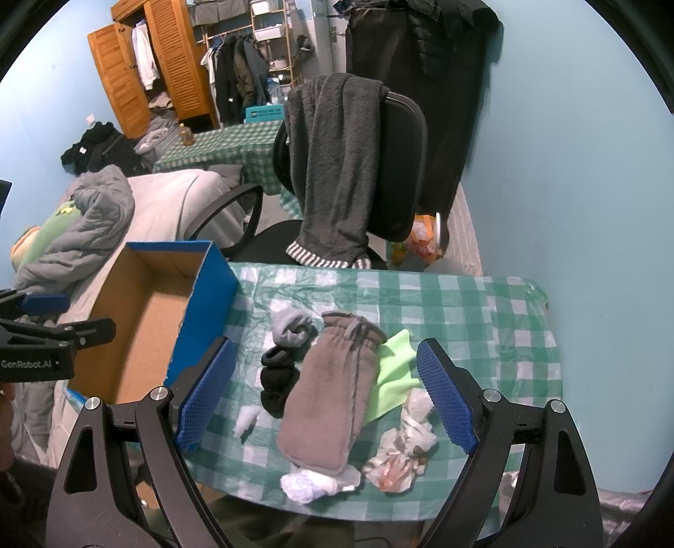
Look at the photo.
> Tell me which of the spot at (344, 124) and the spot at (139, 240) is more distant from the lens.
the spot at (139, 240)
> What's the z-distance of the spot at (204, 318) from the camera? Use centimeters. Round it.
approximately 35 centimeters
> Which is more close to camera, the spot at (292, 424) or the spot at (285, 87)?
the spot at (292, 424)
> What is the depth value of the spot at (230, 65)? Use centimeters. Round it.
approximately 151 centimeters
> Is distance camera to the spot at (140, 355) smaller than 80 centimeters? (yes/no)
yes
> How far apart are the spot at (140, 355) and the spot at (285, 87) in real space, point to point? Use centimeters. Round it.
approximately 212 centimeters
> Tell me how far it is between the spot at (230, 65) and the spot at (139, 240). Use centimeters. Round it.
approximately 166 centimeters
